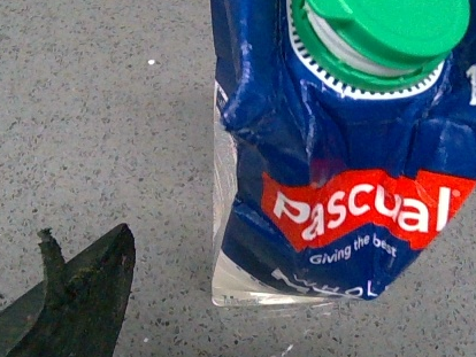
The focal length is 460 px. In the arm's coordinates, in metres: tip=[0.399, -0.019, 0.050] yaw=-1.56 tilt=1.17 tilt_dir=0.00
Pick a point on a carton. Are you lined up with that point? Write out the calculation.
Carton: at (373, 131)
Where the gripper would land if lowered vertically: (326, 243)
Offset right in the image ≈ 0.005 m
Offset up in the image ≈ 0.011 m
Image right, in the arm's axes = (cos(yaw), sin(yaw)) = (cos(-1.56), sin(-1.56)) = (0.011, -1.000)
Image up, in the arm's axes = (-sin(yaw), cos(yaw)) = (1.000, 0.011)
Move = offset right · image right + offset up · image up = 0.005 · (0.011, -1.000) + 0.011 · (1.000, 0.011) = (0.011, -0.005) m
Goal = tip + move = (0.399, -0.019) + (0.011, -0.005) = (0.410, -0.024) m
Distance to move = √(0.011² + (-0.005)²) = 0.012 m
Lined up (within 0.02 m)? 0.012 < 0.02, so yes
